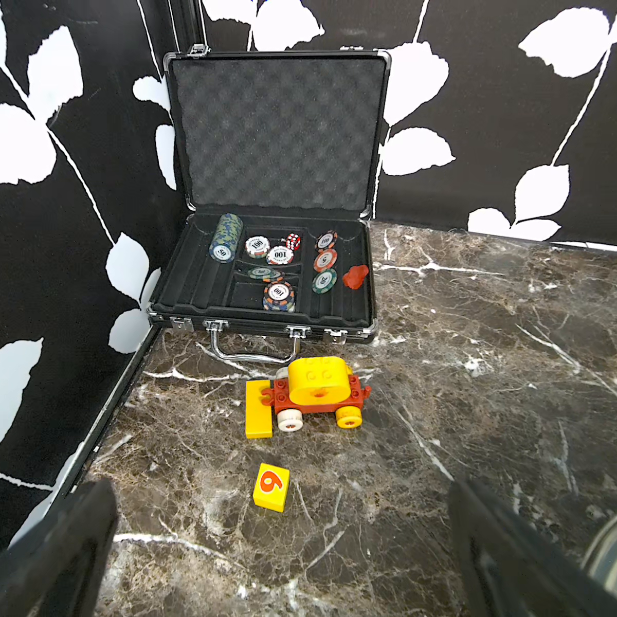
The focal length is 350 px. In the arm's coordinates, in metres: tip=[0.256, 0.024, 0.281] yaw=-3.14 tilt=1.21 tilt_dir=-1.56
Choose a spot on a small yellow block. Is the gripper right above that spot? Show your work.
Small yellow block: at (272, 476)
Going straight down, the gripper lands at: (287, 589)
Gap right in the picture ≈ -0.012 m
Gap up in the picture ≈ 0.075 m
Picture right, in the arm's axes = (cos(yaw), sin(yaw)) = (cos(-3.14), sin(-3.14)) = (-1.000, -0.002)
Picture up, in the arm's axes = (-sin(yaw), cos(yaw)) = (0.002, -1.000)
Move = gap right × picture right + gap up × picture up = -0.012 × (-1.000, -0.002) + 0.075 × (0.002, -1.000) = (0.012, -0.075) m
New position = tip + move = (0.256, 0.024) + (0.012, -0.075) = (0.268, -0.051) m
Distance to move = √(0.012² + (-0.075)²) = 0.076 m
Lined up (within 0.02 m)? 0.076 ≥ 0.02, so no
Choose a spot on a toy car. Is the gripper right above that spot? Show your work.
Toy car: at (316, 386)
Going straight down, the gripper lands at: (287, 589)
Gap right in the picture ≈ 0.032 m
Gap up in the picture ≈ 0.141 m
Picture right, in the arm's axes = (cos(yaw), sin(yaw)) = (cos(-3.14), sin(-3.14)) = (-1.000, -0.002)
Picture up, in the arm's axes = (-sin(yaw), cos(yaw)) = (0.002, -1.000)
Move = gap right × picture right + gap up × picture up = 0.032 × (-1.000, -0.002) + 0.141 × (0.002, -1.000) = (-0.032, -0.141) m
New position = tip + move = (0.256, 0.024) + (-0.032, -0.141) = (0.224, -0.117) m
Distance to move = √((-0.032)² + (-0.141)²) = 0.145 m
Lined up (within 0.02 m)? 0.145 ≥ 0.02, so no
